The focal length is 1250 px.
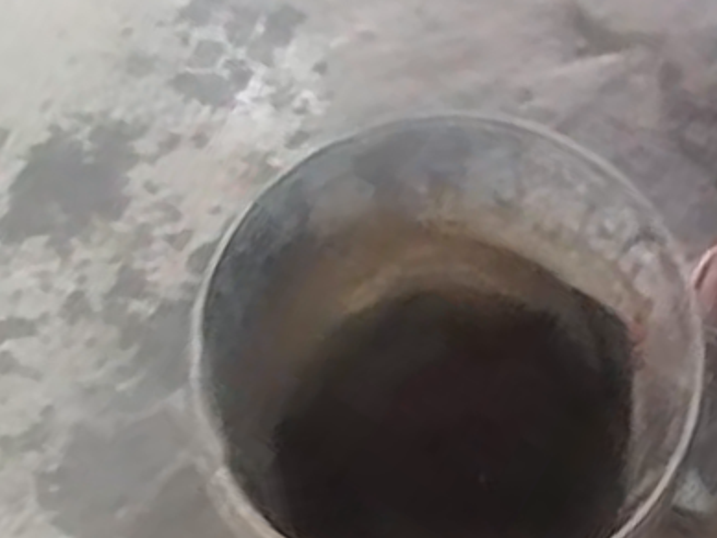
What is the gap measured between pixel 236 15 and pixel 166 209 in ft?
0.749

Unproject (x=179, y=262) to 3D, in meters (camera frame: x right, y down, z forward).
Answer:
(-0.167, -0.006, 1.192)

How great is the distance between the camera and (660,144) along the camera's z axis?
118.6 cm

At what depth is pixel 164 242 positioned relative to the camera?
1.205 metres

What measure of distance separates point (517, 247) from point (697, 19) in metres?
0.418

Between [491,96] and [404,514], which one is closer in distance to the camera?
[404,514]

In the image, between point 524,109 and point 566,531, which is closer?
point 566,531

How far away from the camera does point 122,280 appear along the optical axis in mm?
1187

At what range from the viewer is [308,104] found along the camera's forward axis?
1.246 m

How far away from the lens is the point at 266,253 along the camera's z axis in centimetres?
82.6

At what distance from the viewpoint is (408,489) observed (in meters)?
1.027

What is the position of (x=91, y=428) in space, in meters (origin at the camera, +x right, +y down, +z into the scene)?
(-0.238, 0.143, 1.143)

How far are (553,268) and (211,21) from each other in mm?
541

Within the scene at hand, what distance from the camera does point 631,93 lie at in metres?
1.201

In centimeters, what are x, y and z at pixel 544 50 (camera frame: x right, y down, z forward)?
(18.7, -22.0, 124.2)

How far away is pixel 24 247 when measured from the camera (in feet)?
3.971

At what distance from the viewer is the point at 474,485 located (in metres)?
1.034

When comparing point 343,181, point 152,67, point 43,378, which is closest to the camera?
point 343,181

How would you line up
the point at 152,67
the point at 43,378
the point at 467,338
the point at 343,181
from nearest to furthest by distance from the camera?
the point at 343,181 → the point at 467,338 → the point at 43,378 → the point at 152,67

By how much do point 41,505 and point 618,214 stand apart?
0.594 metres

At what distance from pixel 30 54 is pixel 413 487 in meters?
0.622

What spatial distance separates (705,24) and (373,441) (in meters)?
0.541

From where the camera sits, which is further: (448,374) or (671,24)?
(671,24)
